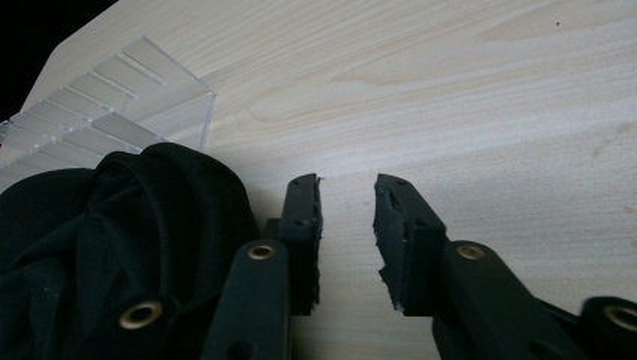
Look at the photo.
is point (571,270) further away than 10 inches from cam
Answer: No
i need the depth for the rack @ (113,98)
Measure in inches.
Answer: 11.3 inches
Depth of the cap @ (113,242) from the viewer? Measure in inches.
Answer: 5.7 inches
i need the depth for point (120,182)
Measure in inches.
Answer: 8.6 inches
Given point (35,204) and point (428,116), return the one farther from the camera.
Answer: Point (35,204)
Range to point (275,195)? Measure in inches.
Answer: 7.7 inches
